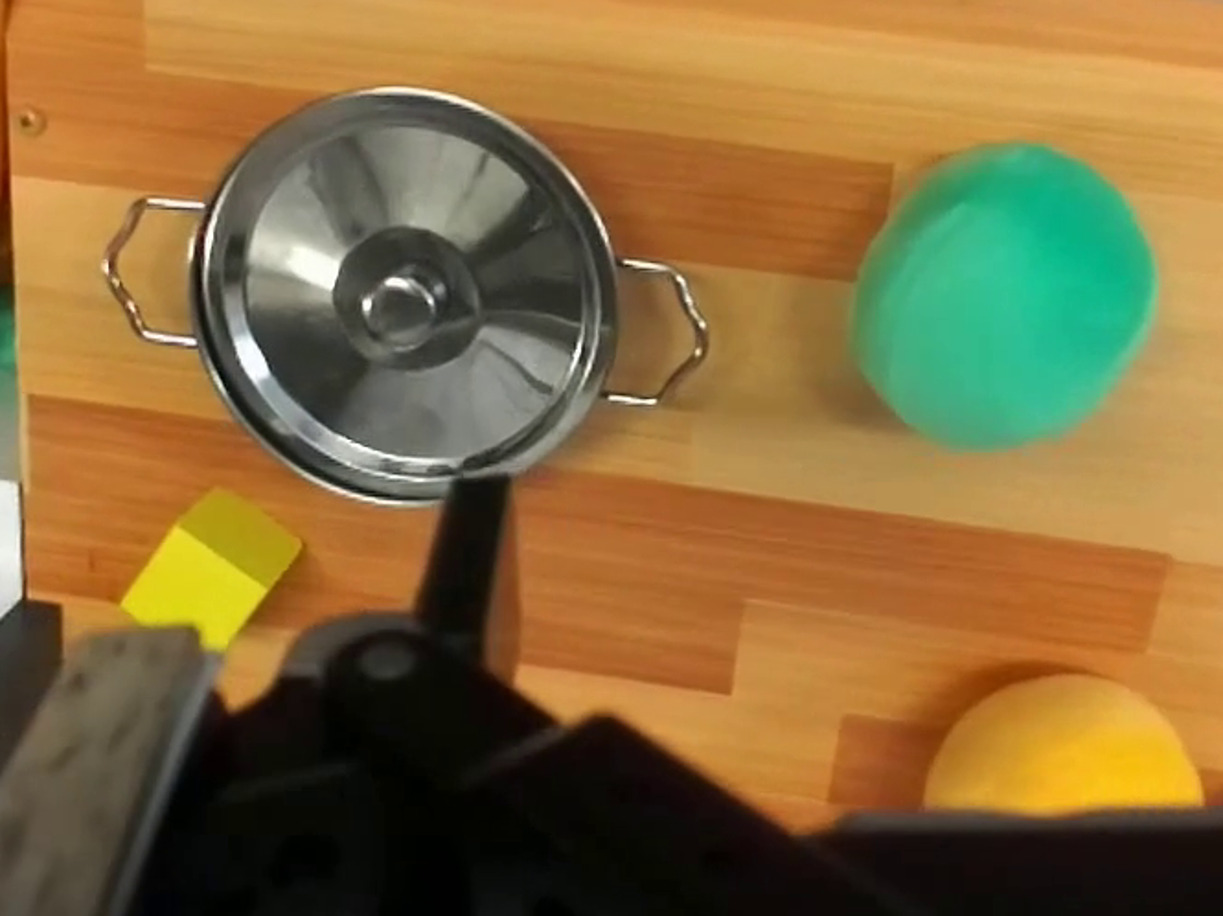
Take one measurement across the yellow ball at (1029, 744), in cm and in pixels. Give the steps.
True size ≈ 6.1 cm
Edges: (940, 744), (1185, 744)
Apparent size = 1185 − 940 = 245 px
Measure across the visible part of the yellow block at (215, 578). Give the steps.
True size ≈ 3.0 cm
Edges: (162, 539), (257, 609)
Apparent size = √((257 − 162)² + (609 − 539)²) = 118 px
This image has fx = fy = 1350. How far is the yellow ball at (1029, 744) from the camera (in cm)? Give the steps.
Distance from the camera = focal length × true size / apparent size = 1350 × 6.1 / 245 = 33.6 cm
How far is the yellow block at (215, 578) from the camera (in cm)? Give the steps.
Distance from the camera = focal length × true size / apparent size = 1350 × 3.0 / 118 = 34.3 cm
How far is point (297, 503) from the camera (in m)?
0.363
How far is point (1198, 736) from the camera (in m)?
0.358
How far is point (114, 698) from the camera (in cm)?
10.4
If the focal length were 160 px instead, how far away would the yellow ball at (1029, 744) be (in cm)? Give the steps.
Distance from the camera = focal length × true size / apparent size = 160 × 6.1 / 245 = 4.0 cm
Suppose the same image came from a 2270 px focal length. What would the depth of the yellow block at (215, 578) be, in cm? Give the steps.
Distance from the camera = focal length × true size / apparent size = 2270 × 3.0 / 118 = 57.7 cm
